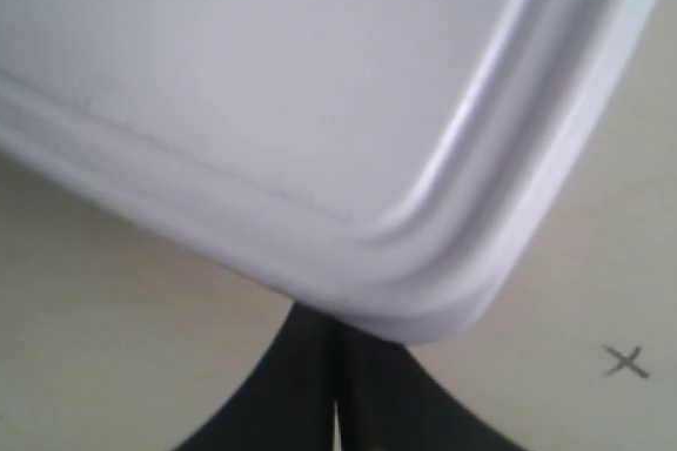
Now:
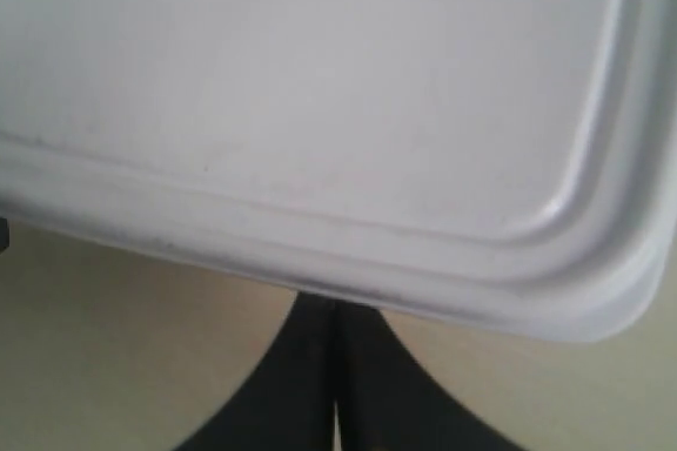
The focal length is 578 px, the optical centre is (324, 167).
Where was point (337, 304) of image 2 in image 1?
on the gripper
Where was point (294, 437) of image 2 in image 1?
on the gripper
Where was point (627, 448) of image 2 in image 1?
out of view
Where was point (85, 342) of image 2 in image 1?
out of view
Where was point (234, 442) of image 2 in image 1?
on the gripper
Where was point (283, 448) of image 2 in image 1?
on the gripper
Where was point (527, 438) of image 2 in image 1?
out of view
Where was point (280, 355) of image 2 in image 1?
on the gripper
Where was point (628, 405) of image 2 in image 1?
out of view
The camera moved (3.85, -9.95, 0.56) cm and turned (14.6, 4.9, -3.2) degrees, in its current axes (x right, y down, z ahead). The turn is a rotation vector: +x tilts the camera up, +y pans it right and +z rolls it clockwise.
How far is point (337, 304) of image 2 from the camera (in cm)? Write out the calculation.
Match in image 1: it moves with the camera, so can't triangulate
Depth by eye ≈ 10.5 cm
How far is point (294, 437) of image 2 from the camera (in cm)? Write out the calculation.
Match in image 1: it moves with the camera, so can't triangulate
Depth by eye ≈ 6.7 cm
